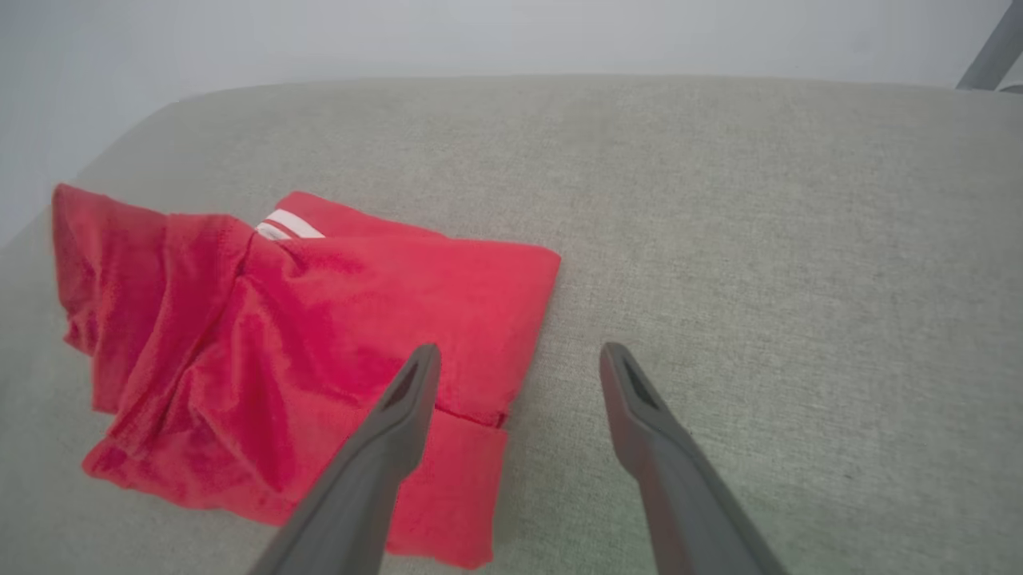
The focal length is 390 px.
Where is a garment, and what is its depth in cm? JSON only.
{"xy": [250, 330], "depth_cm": 16.8}
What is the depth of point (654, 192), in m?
0.228
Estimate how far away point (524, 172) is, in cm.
25.9
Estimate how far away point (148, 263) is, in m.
0.166
